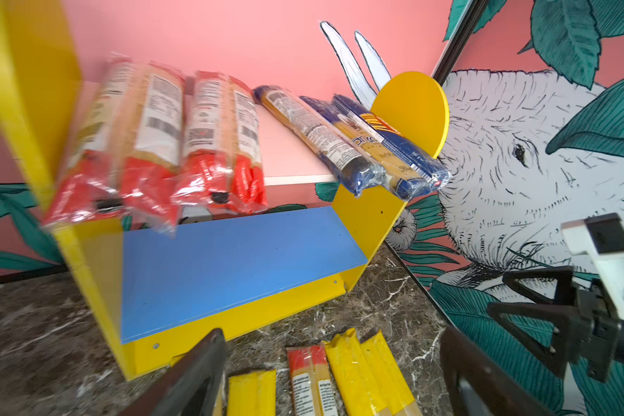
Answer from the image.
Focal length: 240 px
### how much do we shift the wrist sideways to center the fingers on the blue-ended pack @ x=412, y=154
a) left 13.1 cm
b) right 13.1 cm
b

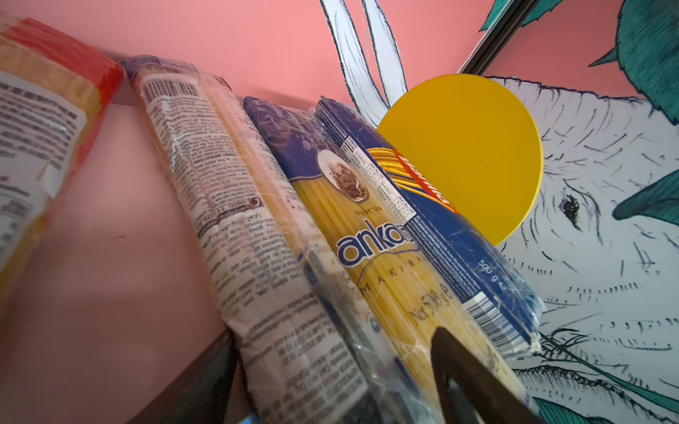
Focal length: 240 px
### how much do we shift the wrist sideways to center the fingers on the blue-ended pack
a) right 11.3 cm
b) left 11.3 cm
a

